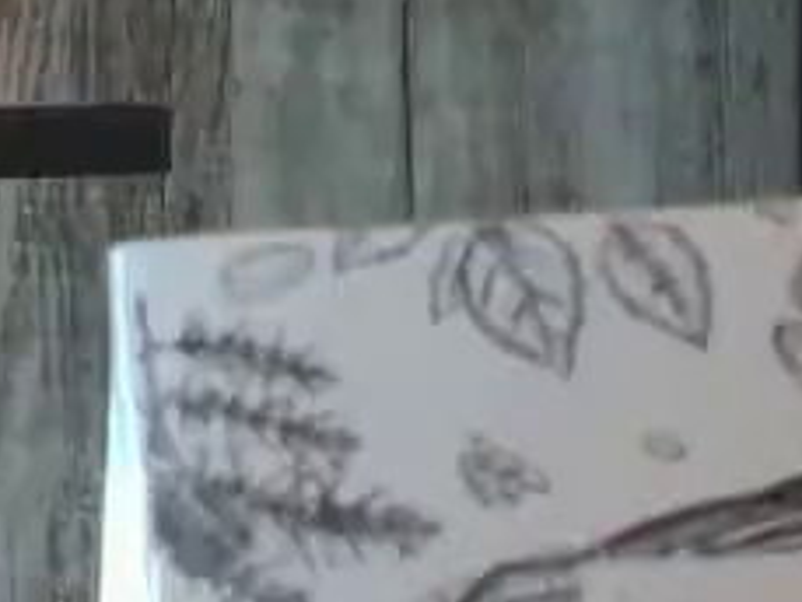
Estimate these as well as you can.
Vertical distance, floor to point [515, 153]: 0 millimeters.
